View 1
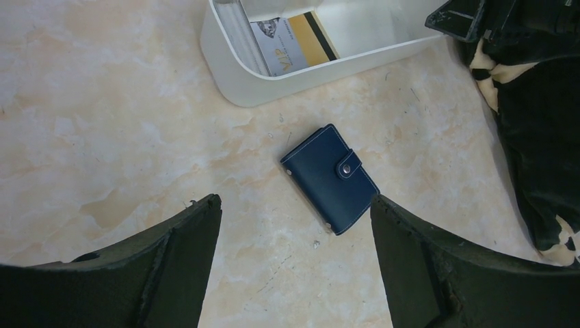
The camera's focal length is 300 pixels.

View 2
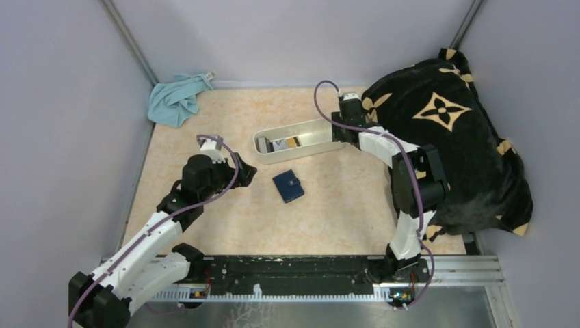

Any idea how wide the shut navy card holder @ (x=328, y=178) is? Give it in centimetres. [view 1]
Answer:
about 10.6 cm
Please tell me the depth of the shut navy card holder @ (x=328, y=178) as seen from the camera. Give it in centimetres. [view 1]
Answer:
about 32.3 cm
